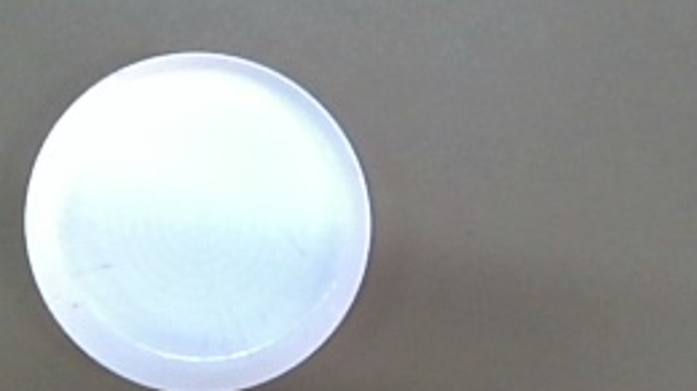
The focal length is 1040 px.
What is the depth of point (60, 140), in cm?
55.9
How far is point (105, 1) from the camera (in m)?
0.561
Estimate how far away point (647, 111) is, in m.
0.561
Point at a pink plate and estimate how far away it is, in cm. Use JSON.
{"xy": [197, 220], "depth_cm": 57.2}
